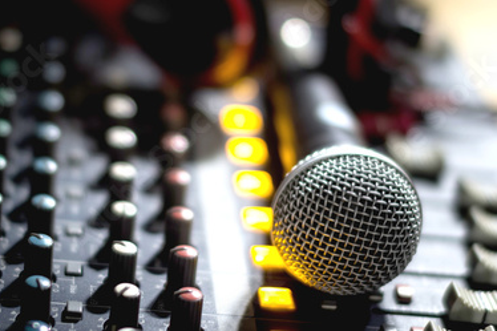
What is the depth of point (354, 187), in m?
0.566
